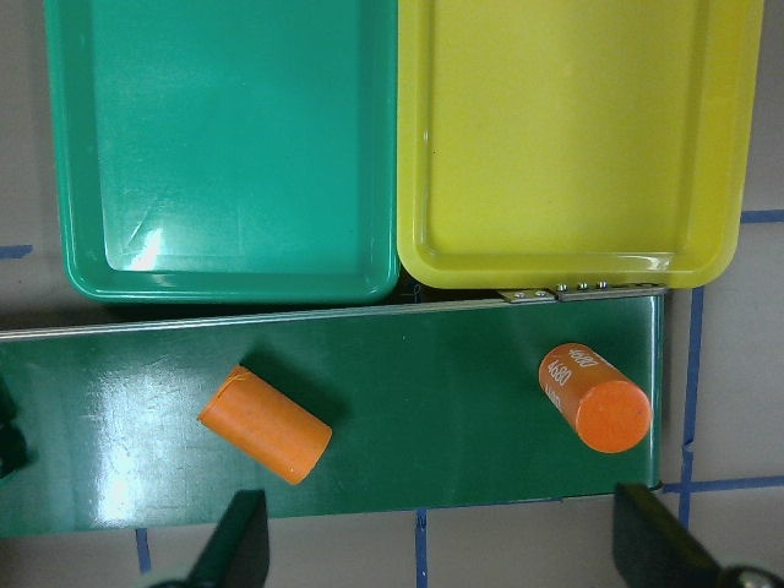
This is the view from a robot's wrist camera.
Input: Would the test x < width / 2 evaluate to true for the yellow tray at [572, 131]?
Output: no
Input: Suppose two copies of the green tray at [224, 129] slid sideways at the same speed in opposite directions. Which way, left or right, is the one that exits the photo first going?
Output: left
